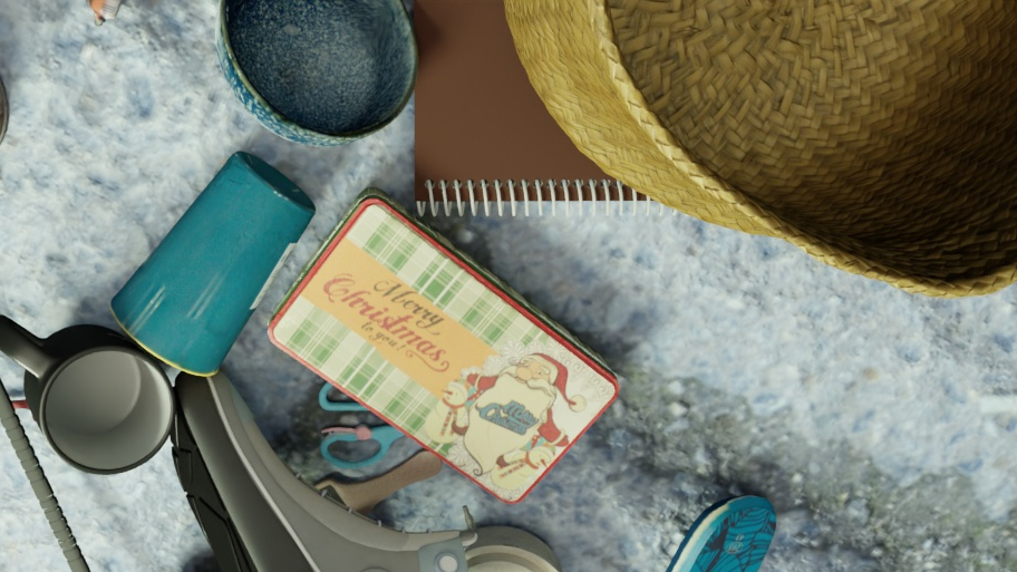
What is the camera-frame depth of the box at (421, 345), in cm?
64.9
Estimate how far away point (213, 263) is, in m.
0.580
